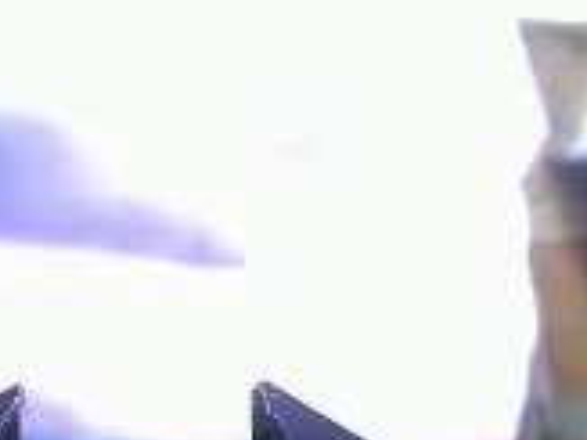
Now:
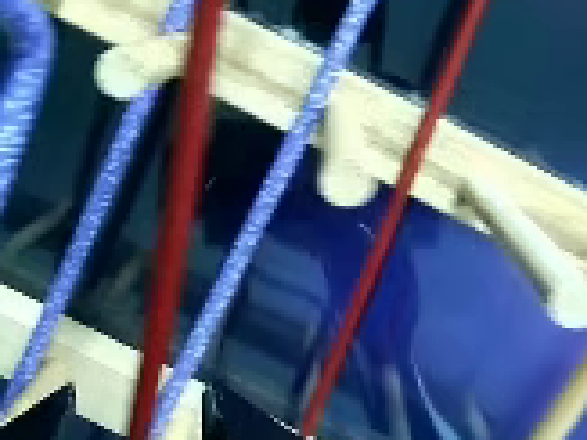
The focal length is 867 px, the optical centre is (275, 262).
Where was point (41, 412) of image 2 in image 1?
on the gripper
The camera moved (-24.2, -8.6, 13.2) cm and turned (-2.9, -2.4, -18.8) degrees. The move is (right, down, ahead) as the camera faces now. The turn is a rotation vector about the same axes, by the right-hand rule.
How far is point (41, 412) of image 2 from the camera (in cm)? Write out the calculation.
In image 1: it moves with the camera, so can't triangulate
Depth ≈ 14.4 cm
